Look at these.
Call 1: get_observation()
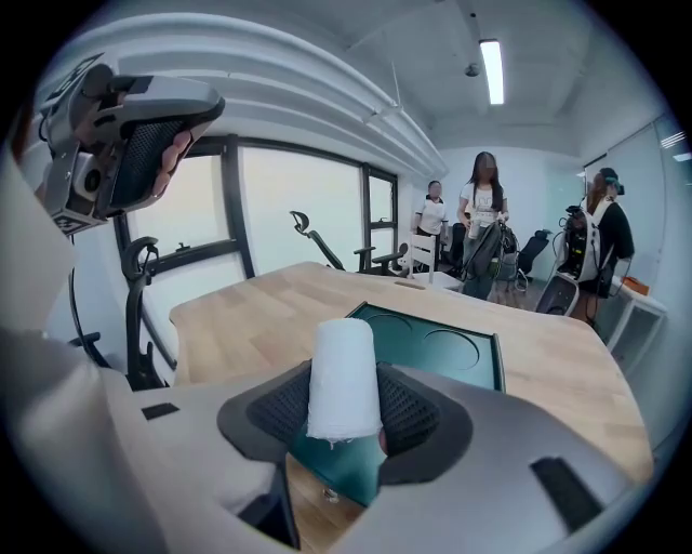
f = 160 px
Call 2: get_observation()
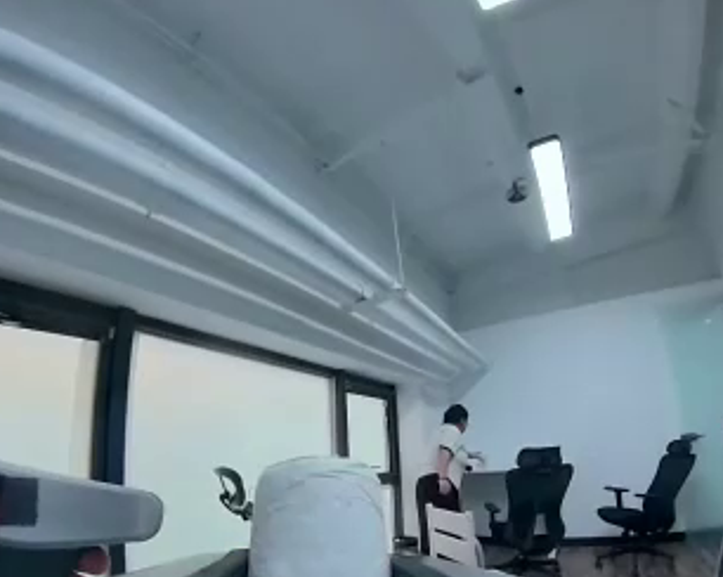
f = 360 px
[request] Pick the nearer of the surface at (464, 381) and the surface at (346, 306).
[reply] Going with the surface at (346, 306).
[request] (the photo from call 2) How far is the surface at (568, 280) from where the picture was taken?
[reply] Depth: 3.9 meters.
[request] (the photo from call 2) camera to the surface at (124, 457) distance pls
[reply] It's about 1.1 meters away.
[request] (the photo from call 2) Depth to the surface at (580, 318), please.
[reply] The camera is 3.6 meters from the surface at (580, 318).
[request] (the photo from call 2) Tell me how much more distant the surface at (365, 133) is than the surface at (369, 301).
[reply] About 0.6 meters.
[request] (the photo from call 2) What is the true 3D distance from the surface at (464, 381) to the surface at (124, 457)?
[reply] About 3.7 meters apart.
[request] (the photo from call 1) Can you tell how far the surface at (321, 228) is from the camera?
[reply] Estimated at 1.8 meters.
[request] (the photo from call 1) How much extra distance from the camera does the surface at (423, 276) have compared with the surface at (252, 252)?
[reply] Just about 0.3 meters.
